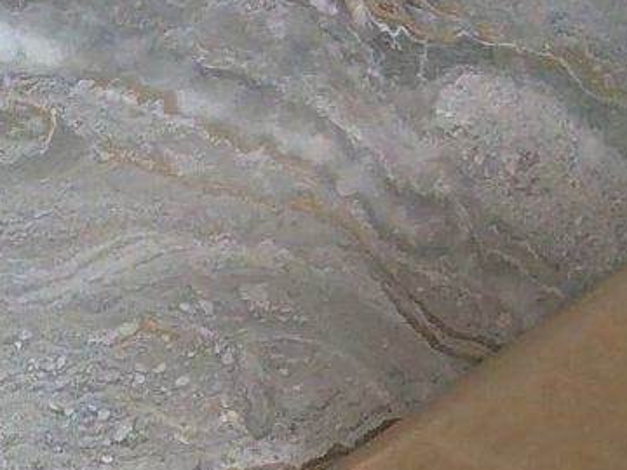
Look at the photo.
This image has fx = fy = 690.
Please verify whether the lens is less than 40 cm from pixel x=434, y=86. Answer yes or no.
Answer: yes
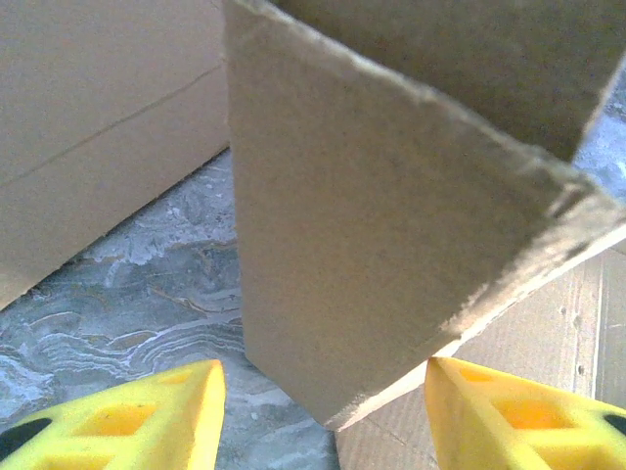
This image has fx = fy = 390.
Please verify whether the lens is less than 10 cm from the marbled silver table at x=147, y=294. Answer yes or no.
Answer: no
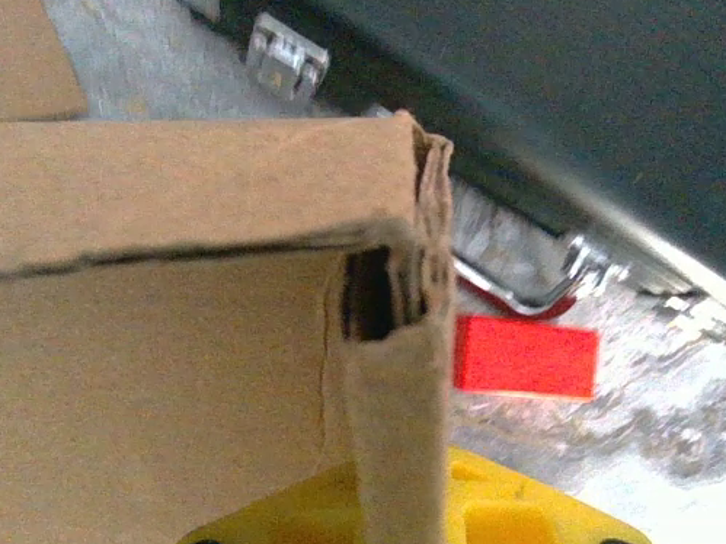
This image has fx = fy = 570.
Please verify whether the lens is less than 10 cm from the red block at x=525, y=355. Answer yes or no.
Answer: no
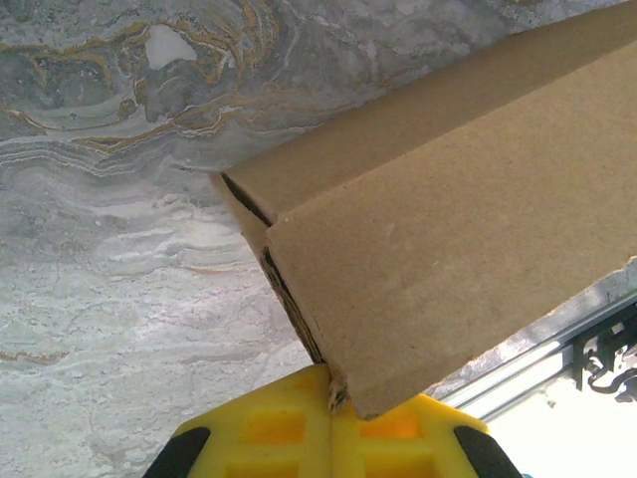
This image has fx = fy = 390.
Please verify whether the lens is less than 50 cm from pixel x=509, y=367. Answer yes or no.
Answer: yes
